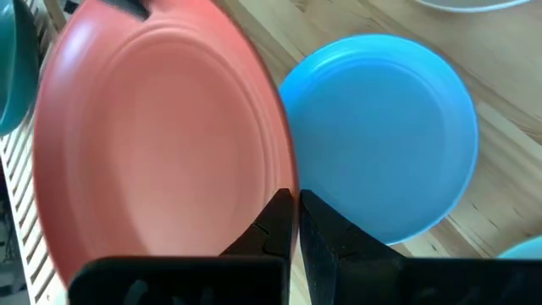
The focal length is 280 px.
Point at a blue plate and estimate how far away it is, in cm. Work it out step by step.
Pixel: (381, 111)
Endpoints: (363, 36), (407, 237)
Size in pixels = sqrt((407 - 363)**2 + (237 - 36)**2) = 206 px
Real size ~ 18.5 cm
Depth = focal length * real size / size in pixels = 280 * 18.5 / 206 = 25.1 cm
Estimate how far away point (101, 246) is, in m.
0.17
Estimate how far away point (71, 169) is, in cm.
17.5
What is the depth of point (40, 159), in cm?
16.8
